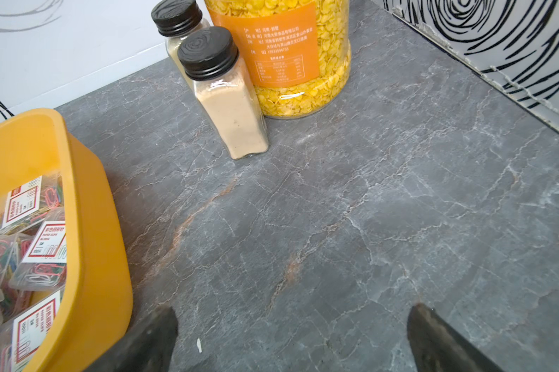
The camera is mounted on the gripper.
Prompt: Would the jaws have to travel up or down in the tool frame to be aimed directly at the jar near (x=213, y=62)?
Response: Move the gripper up.

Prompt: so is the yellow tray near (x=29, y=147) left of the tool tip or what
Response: Yes

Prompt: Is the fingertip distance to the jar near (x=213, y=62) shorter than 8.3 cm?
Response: No

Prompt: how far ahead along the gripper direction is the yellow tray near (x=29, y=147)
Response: 0.168 m in the pointing direction.

